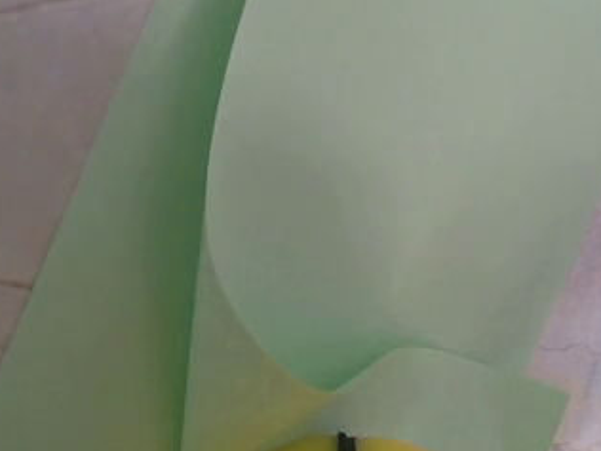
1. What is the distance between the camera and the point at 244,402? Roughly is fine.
80 millimetres
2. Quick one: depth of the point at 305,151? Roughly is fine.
76 millimetres
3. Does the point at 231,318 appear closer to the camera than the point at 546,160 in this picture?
Yep
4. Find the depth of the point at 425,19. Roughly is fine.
83 millimetres
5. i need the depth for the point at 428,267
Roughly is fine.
100 millimetres
